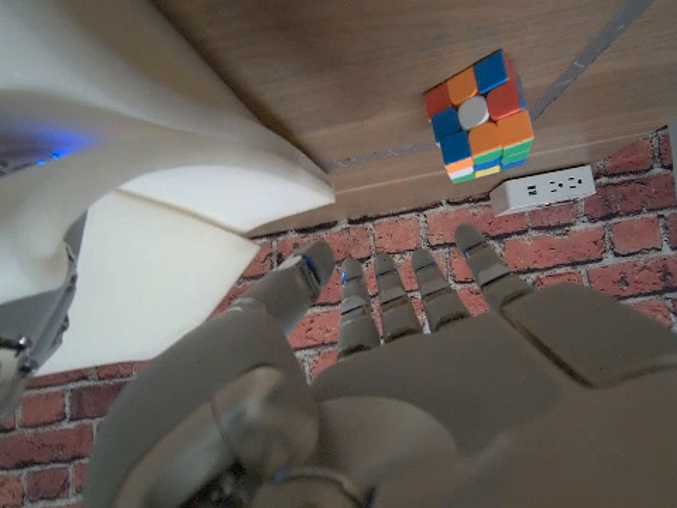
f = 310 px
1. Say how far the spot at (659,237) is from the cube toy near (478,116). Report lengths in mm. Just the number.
595
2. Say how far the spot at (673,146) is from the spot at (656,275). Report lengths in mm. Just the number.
220
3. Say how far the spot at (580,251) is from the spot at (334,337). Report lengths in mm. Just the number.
476
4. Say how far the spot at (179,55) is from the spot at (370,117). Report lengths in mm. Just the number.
140
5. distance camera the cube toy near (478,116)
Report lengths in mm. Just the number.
199
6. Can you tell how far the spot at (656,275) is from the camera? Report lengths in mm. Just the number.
529
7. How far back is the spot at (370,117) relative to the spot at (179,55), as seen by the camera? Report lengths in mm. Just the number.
100
